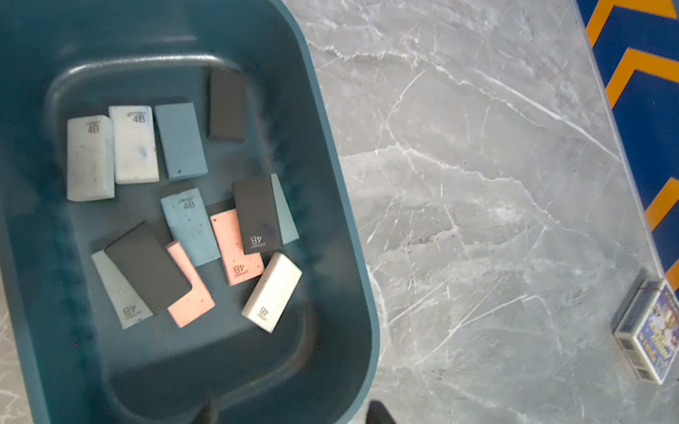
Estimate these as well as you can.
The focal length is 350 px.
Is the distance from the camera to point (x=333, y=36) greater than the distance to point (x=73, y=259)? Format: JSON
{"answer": true}

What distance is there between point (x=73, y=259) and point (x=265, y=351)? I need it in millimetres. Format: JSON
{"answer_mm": 129}

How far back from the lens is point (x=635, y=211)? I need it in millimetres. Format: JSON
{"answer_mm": 465}

